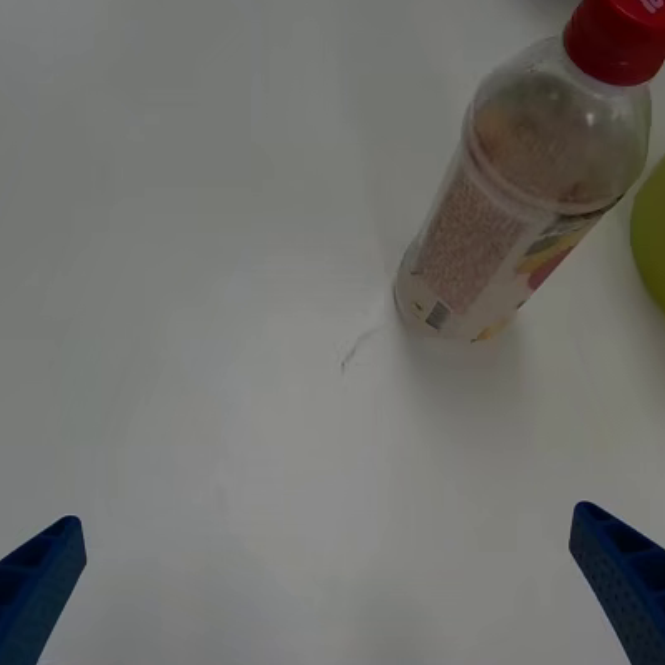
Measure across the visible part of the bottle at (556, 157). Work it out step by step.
Real span: about 6.3 cm
Edge pixels: (479, 88), (610, 206)
Span in the image = sqrt((610 - 479)^2 + (206 - 88)^2) = 176 px
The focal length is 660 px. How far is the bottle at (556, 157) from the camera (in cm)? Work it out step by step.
Depth = focal length * real span / span in the image = 660 * 6.3 / 176 = 23.6 cm
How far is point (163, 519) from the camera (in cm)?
30.4
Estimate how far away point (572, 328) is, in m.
0.376
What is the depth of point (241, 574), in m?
0.301
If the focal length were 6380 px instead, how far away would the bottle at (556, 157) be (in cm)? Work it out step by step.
Depth = focal length * real span / span in the image = 6380 * 6.3 / 176 = 228.4 cm
